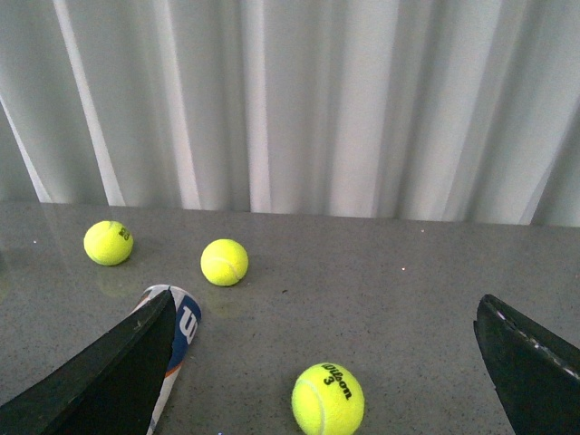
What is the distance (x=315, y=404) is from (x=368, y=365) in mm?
118

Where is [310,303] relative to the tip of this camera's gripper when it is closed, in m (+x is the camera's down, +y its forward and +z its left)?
(0.091, 0.403, -0.020)

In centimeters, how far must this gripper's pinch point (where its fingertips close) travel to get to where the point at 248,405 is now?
32.3

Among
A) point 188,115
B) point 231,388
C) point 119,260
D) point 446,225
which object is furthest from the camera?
point 446,225

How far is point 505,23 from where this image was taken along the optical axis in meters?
0.546

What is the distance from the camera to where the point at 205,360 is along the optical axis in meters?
0.419

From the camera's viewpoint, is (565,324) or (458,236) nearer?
(565,324)

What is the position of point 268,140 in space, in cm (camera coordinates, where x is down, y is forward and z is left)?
(-14.5, 63.8, 3.8)

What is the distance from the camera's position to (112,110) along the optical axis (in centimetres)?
63.9

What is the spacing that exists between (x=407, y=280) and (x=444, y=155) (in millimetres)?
254

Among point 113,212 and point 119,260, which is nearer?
point 119,260

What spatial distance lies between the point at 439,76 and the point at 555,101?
196 mm

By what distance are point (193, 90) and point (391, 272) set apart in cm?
44.4

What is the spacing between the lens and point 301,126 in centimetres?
65.0

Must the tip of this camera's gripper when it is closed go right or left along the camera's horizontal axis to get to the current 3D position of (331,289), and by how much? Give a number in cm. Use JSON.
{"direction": "right", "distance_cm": 5.2}

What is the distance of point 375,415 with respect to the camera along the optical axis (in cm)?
36.5

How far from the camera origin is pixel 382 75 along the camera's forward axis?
22.79 inches

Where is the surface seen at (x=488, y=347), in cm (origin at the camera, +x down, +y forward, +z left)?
(3.3, 9.3, -5.2)

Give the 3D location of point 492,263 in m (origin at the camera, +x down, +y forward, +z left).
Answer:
(0.069, 0.595, -0.335)

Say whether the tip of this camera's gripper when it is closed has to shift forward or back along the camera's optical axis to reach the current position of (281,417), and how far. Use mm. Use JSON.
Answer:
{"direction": "forward", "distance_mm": 260}

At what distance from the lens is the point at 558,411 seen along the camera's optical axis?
72 mm

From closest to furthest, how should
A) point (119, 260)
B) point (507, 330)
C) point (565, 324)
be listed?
point (507, 330)
point (565, 324)
point (119, 260)

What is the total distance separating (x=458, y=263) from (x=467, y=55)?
33.3 centimetres

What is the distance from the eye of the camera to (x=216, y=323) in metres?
0.468

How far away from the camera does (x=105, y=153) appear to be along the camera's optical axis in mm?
672

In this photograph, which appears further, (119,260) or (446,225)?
(446,225)

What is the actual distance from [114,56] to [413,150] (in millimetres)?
553
